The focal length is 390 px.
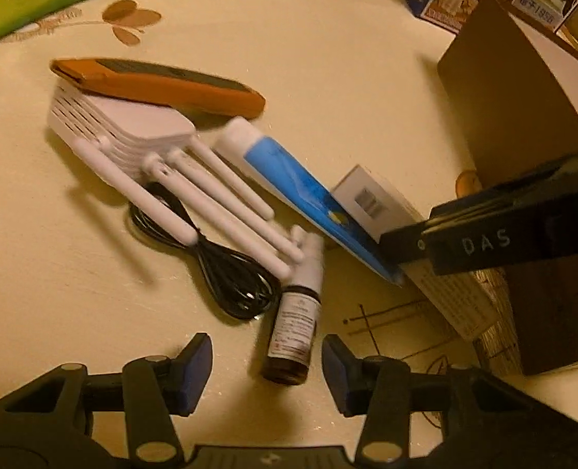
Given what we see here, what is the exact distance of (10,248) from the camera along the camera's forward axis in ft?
0.585

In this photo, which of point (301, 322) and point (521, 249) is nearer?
point (521, 249)

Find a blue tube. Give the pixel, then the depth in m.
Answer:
[295, 189], 0.224 m

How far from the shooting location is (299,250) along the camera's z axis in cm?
20.8

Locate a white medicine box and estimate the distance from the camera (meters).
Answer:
(376, 201), 0.219 meters

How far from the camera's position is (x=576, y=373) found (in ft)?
0.831

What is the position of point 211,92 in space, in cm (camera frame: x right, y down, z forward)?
(-4.8, -9.0, 22.9)

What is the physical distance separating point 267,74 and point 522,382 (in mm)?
315

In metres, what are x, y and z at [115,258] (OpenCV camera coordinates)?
(-0.095, 0.013, 0.195)

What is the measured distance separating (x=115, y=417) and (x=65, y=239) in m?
0.102

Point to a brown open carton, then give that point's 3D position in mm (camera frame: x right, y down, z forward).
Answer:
[523,126], at (192, -89, 264)

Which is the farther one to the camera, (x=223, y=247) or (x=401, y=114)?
(x=401, y=114)

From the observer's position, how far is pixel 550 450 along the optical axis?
51 mm

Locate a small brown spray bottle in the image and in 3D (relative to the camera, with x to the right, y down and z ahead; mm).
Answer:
(292, 323), at (2, 43, 184)

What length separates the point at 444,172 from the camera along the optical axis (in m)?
0.307

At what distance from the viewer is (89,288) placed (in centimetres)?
18.4

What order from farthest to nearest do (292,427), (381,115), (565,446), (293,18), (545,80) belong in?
(293,18) → (381,115) → (545,80) → (292,427) → (565,446)

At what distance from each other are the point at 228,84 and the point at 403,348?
0.205m

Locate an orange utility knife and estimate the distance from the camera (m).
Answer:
[161,85], 0.204 m

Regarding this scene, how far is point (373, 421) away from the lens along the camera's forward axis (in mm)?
70

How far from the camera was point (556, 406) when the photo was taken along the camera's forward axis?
23.4cm

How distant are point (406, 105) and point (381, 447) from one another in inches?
13.06

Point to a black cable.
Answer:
[224,271]
